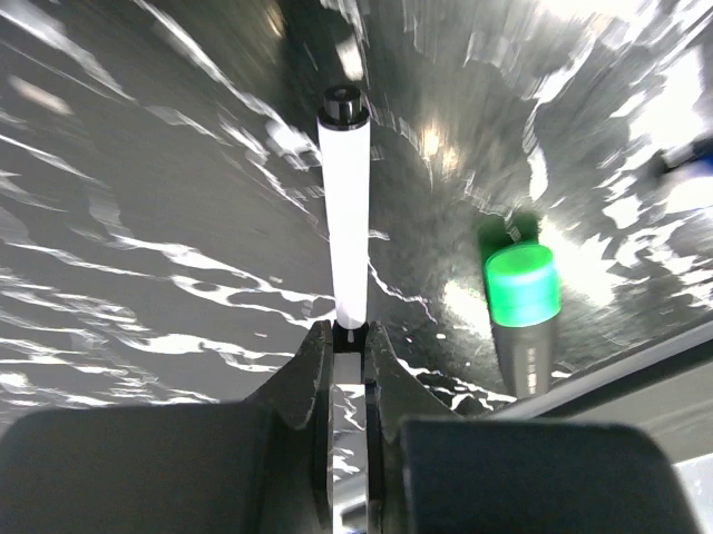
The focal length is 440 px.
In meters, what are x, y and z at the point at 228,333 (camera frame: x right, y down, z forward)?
(-0.061, 0.029, 0.205)

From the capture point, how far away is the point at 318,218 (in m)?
0.157

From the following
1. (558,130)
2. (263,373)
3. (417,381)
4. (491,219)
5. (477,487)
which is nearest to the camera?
(477,487)

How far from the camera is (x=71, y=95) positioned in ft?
0.405

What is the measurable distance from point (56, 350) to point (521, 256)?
0.222 metres

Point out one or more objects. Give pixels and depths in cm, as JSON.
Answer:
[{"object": "white pen", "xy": [342, 211], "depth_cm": 10.7}]

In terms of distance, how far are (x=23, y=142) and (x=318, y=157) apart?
92 millimetres

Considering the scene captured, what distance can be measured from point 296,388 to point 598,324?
0.565 feet

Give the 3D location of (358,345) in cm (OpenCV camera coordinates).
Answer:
(0.0, 2.5, 14.4)

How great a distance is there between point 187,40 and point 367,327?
0.099 m

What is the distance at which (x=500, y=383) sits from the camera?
0.241 m

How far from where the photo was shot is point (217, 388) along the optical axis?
0.241 m

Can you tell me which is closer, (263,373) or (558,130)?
(558,130)

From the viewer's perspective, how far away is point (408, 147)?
0.137m

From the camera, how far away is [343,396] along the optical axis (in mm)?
249

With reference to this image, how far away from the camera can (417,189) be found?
0.486 feet

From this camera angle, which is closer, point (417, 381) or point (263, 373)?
point (417, 381)

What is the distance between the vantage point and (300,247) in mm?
167
